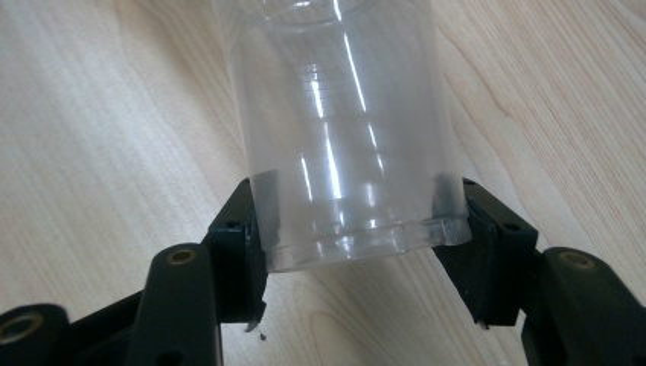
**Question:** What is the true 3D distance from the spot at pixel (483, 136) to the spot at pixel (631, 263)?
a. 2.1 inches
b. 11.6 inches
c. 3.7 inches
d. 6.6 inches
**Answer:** c

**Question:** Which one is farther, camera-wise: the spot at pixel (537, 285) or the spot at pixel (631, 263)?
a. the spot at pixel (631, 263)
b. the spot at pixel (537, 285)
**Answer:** a

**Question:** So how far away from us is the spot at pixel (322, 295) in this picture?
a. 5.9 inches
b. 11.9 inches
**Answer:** a

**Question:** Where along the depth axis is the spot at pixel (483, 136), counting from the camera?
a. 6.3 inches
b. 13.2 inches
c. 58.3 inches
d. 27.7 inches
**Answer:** a

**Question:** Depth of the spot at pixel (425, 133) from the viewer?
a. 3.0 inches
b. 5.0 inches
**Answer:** a

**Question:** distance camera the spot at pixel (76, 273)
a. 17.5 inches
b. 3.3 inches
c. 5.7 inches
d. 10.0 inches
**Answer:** c

